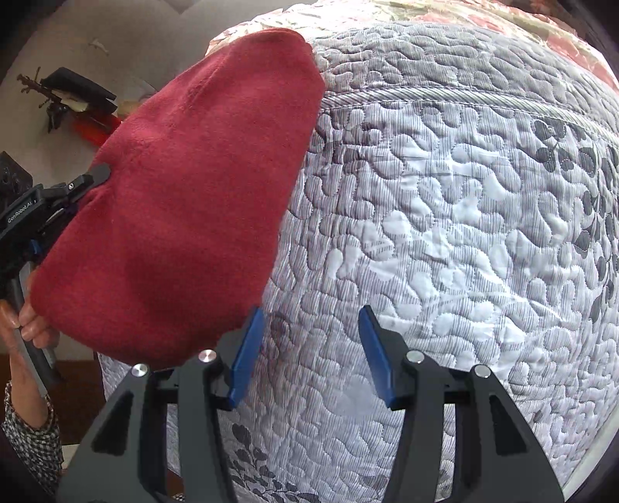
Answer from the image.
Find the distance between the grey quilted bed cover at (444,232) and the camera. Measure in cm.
Roughly 18.2 centimetres from the viewpoint.
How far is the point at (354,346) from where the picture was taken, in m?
Its depth is about 0.202 metres.
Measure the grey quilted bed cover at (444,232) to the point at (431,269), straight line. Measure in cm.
approx 3.4 centimetres
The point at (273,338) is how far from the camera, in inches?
Maybe 9.3 inches.
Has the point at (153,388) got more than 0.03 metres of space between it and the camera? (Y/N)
Y.
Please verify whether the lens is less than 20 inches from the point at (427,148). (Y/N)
Y.
